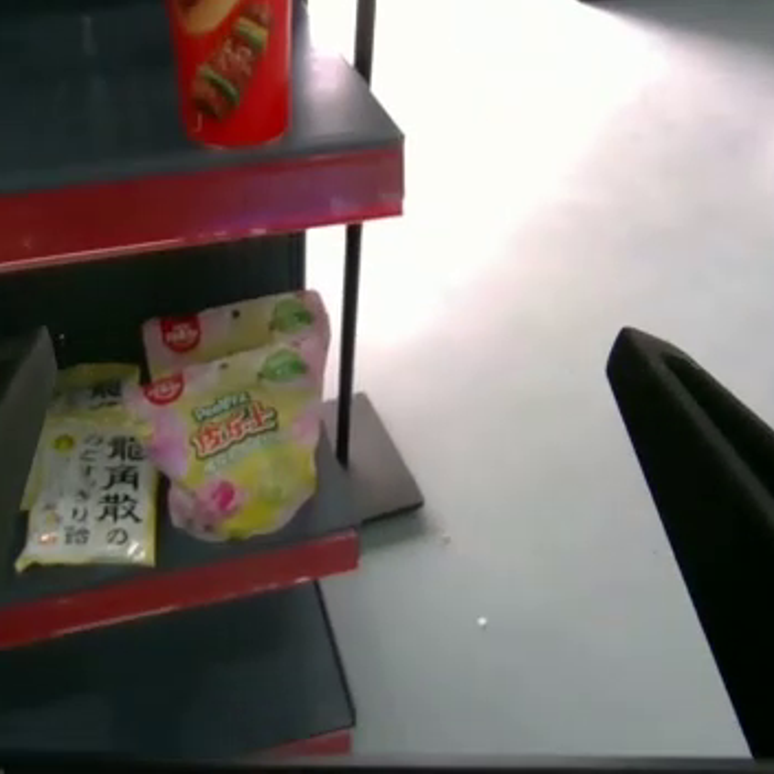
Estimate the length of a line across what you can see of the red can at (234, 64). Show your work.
Real span: about 6.1 cm
Edges: (177, 64), (289, 64)
Span in the image = 289 - 177 = 112 px
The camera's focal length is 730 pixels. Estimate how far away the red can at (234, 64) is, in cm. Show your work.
Depth = focal length * real span / span in the image = 730 * 6.1 / 112 = 39.8 cm
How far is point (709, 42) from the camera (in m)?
2.742
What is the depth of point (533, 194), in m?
2.044
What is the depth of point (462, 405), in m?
1.520
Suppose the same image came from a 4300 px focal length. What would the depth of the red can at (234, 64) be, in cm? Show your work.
Depth = focal length * real span / span in the image = 4300 * 6.1 / 112 = 234.2 cm
